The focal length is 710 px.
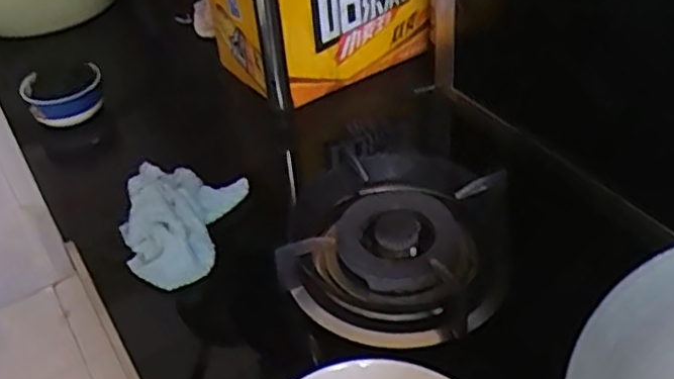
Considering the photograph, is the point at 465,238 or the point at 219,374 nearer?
the point at 465,238

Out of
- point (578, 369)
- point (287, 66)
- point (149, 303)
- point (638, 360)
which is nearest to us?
point (578, 369)

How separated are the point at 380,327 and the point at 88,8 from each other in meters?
0.934

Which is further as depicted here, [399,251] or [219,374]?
[219,374]

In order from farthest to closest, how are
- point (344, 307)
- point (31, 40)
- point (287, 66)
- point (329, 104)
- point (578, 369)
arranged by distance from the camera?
point (31, 40) → point (329, 104) → point (287, 66) → point (344, 307) → point (578, 369)

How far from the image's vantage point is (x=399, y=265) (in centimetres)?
68.9

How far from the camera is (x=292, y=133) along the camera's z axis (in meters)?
0.925

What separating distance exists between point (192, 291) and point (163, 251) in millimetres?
1017

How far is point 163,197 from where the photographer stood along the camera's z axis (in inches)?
29.06

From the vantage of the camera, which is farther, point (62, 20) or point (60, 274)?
point (60, 274)

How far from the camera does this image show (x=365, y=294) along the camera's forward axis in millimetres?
682

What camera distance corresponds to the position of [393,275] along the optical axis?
0.684 metres

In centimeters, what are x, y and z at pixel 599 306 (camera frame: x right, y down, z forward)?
(14.4, 6.5, 39.5)

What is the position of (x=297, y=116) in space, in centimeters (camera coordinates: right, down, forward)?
(-5.2, -9.5, 93.1)

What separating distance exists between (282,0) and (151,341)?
1203 mm

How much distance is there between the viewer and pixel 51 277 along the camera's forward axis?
6.282ft

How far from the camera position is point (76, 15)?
4.206 feet

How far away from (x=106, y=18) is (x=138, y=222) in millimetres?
512

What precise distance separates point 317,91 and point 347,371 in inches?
19.44

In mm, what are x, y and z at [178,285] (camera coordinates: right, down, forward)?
(-161, 97, 710)

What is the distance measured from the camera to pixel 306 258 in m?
0.663

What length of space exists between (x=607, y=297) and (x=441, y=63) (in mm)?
571

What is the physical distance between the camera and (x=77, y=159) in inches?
40.28
